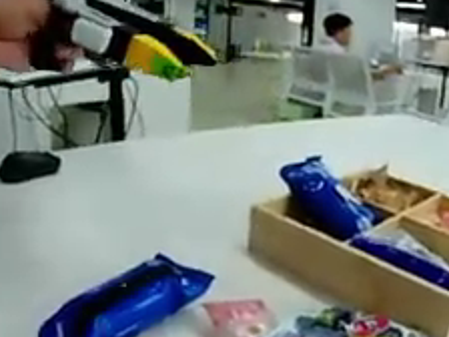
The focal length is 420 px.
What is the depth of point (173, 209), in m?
0.479
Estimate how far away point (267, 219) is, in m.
0.372
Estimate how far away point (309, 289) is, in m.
0.340
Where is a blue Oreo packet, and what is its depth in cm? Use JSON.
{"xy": [105, 315], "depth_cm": 23.5}
